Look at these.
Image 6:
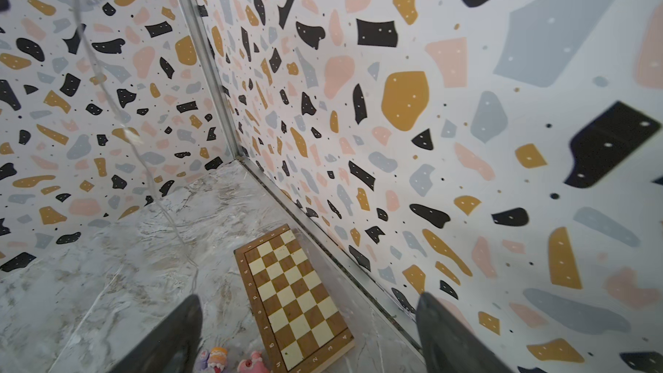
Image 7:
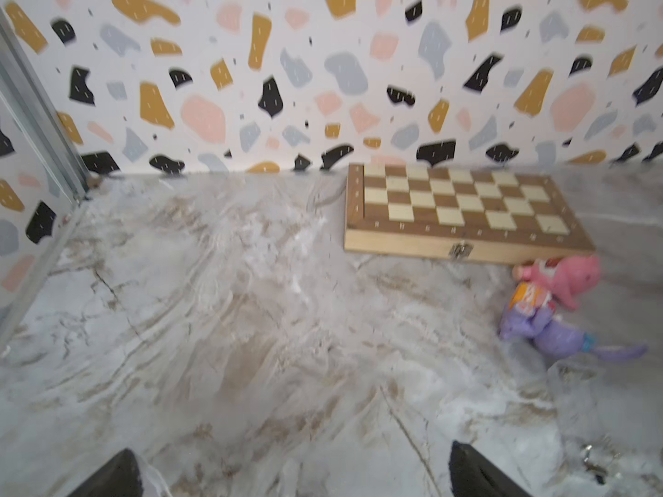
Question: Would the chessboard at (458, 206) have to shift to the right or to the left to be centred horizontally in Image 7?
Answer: left

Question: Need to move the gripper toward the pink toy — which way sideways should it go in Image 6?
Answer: left

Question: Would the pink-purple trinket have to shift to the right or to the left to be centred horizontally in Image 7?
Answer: left

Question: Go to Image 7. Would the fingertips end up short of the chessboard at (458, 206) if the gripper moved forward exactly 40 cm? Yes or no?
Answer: no

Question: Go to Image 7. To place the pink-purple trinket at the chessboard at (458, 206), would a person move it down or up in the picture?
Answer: up

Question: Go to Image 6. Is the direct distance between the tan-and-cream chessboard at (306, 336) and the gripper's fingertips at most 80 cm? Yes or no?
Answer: yes

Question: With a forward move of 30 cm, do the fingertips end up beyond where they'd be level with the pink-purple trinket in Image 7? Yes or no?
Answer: yes

